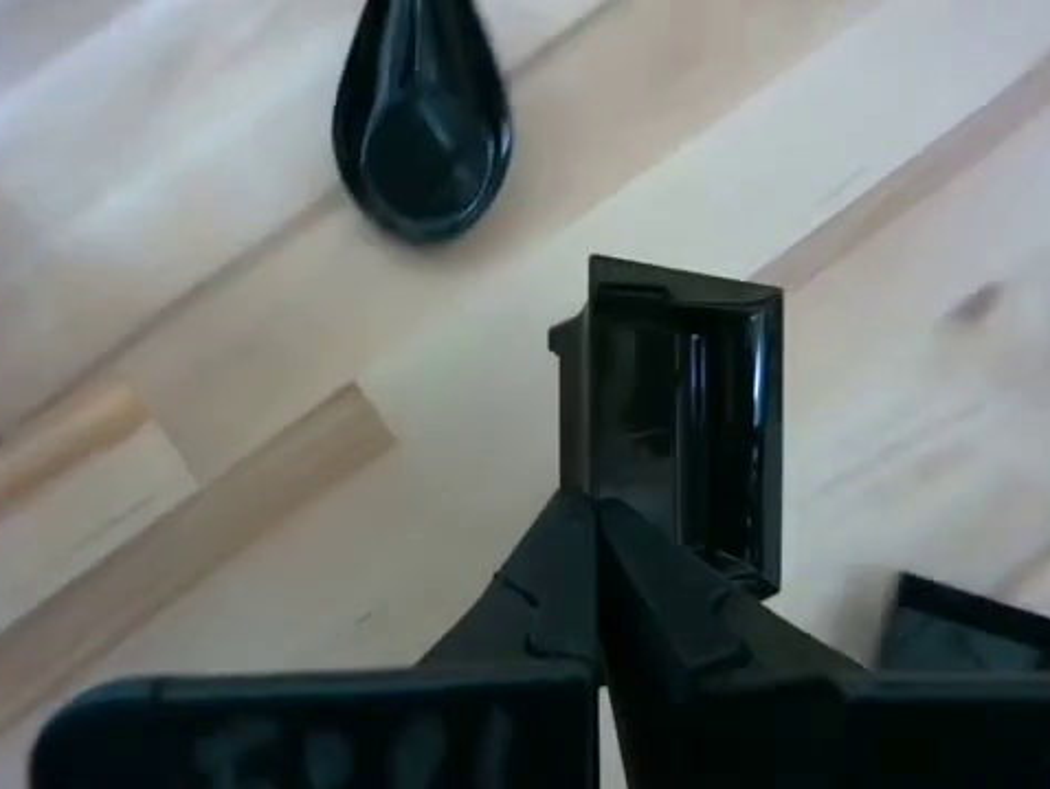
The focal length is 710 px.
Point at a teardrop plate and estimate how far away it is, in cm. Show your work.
Pixel: (422, 128)
Edges: (332, 123), (510, 123)
Apparent size = 510 - 332 = 178 px
Real size ≈ 5.0 cm
Distance from the camera = focal length × real size / apparent size = 710 × 5.0 / 178 = 19.9 cm
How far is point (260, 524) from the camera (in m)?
0.202
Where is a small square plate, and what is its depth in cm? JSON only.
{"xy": [688, 449], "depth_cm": 14.1}
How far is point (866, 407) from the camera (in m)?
0.209
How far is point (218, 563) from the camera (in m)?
0.200
